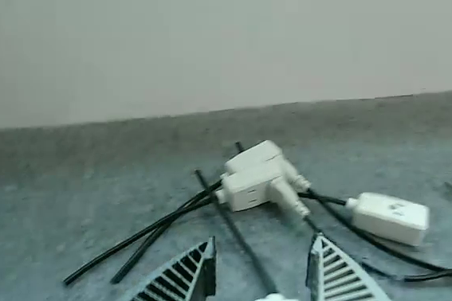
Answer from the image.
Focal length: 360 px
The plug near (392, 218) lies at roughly 11.7 inches from the camera.
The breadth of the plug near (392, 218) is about 1.5 inches.
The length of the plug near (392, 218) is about 2.7 inches.
